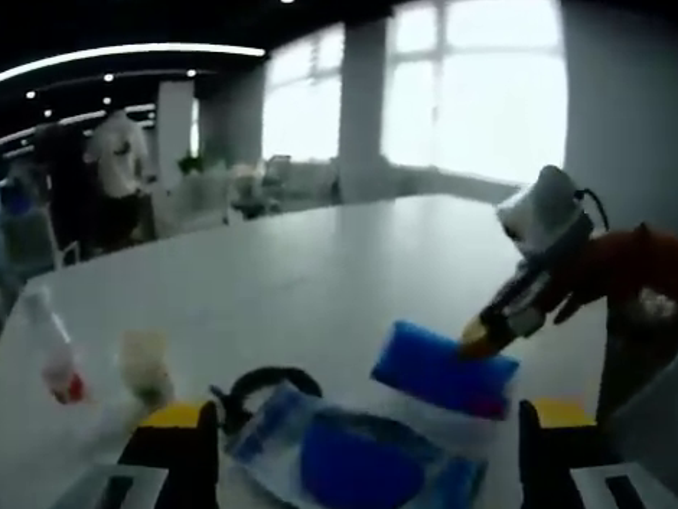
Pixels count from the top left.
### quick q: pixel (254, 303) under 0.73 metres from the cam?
yes

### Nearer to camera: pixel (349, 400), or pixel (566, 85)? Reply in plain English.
Pixel (349, 400) is nearer the lens.

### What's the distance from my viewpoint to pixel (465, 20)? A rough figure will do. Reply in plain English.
It's roughly 1.9 metres from the lens.

